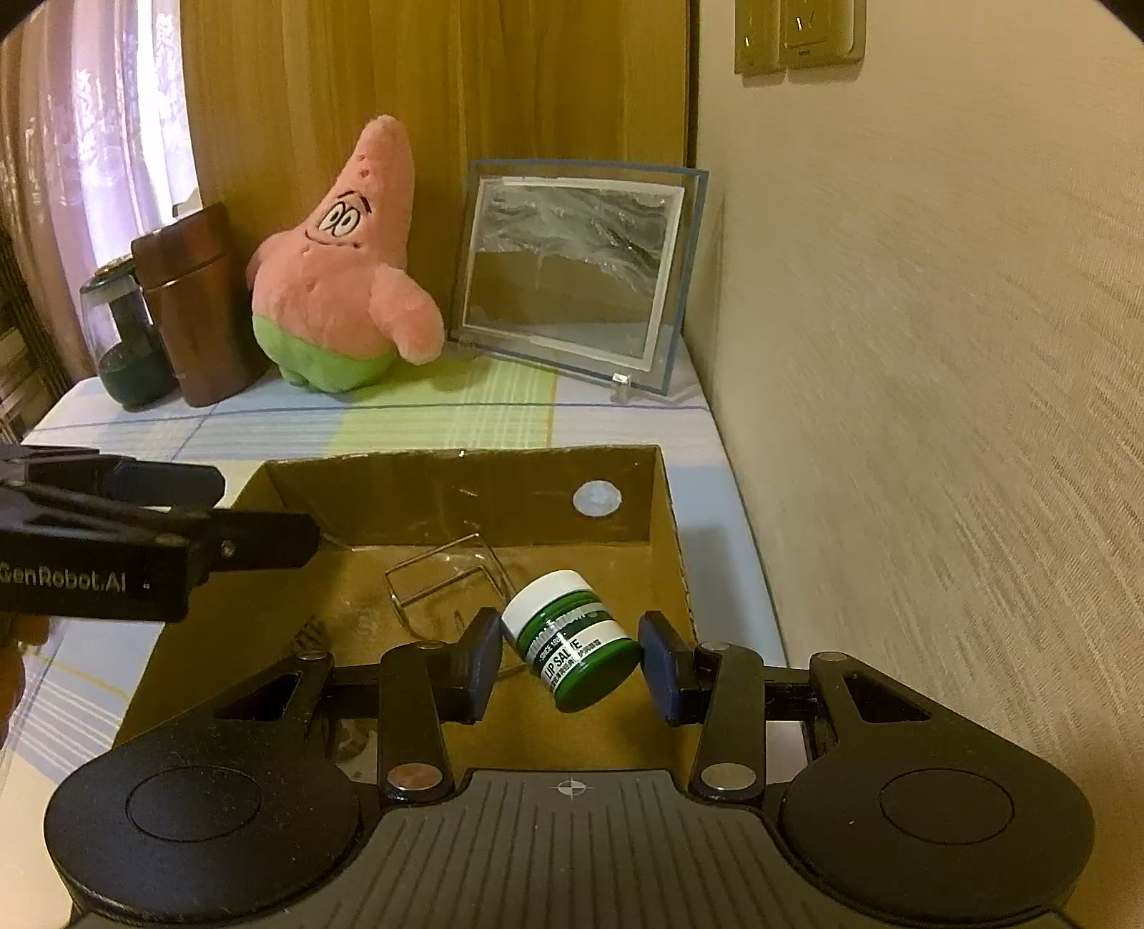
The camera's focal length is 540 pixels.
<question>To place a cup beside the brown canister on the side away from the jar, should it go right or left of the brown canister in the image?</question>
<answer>left</answer>
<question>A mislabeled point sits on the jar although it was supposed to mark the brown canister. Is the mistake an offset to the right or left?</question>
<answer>right</answer>
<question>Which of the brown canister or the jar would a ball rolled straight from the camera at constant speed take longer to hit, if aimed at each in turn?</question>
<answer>the brown canister</answer>
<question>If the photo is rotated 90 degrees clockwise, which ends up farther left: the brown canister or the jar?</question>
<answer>the jar</answer>
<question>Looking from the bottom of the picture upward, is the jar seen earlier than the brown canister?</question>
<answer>yes</answer>
